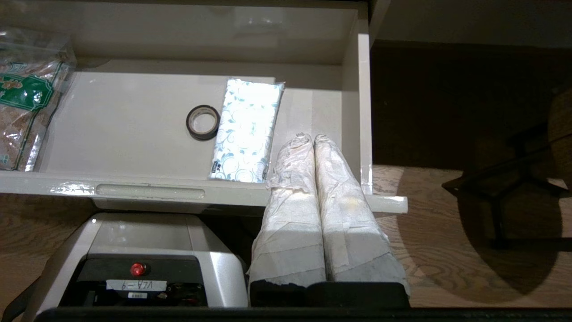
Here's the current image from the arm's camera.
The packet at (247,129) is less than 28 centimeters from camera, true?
no
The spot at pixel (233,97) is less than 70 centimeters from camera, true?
yes
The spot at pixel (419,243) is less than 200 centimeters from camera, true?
yes
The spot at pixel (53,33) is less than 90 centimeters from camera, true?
yes
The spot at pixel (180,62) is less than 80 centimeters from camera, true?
yes
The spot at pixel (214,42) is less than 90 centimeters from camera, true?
yes
